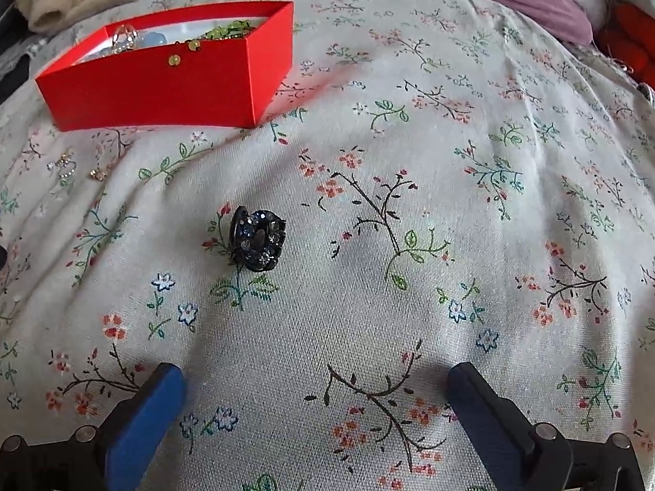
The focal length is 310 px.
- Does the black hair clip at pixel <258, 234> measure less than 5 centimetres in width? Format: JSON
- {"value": true}
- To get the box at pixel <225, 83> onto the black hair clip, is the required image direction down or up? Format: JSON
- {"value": "down"}
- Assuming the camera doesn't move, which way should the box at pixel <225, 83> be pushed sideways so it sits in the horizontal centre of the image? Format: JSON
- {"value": "right"}
